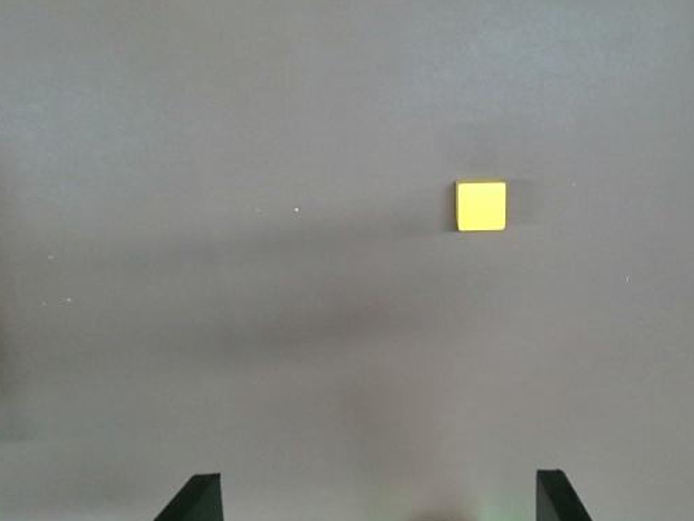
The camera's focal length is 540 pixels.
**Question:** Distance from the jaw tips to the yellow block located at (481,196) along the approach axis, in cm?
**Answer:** Something like 40.8 centimetres.

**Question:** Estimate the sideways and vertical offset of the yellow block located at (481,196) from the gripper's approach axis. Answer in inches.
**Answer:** Go 3.3 inches right and 4.3 inches up.

